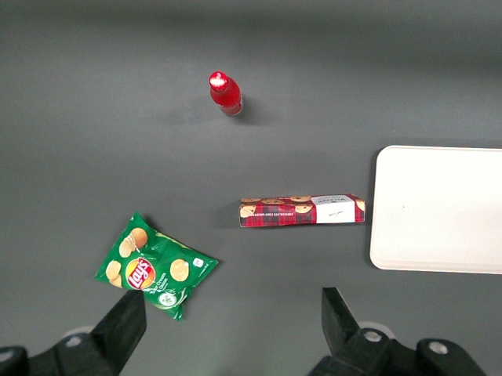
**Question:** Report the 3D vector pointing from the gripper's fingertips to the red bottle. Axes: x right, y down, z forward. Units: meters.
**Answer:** (-0.029, -0.200, 0.291)

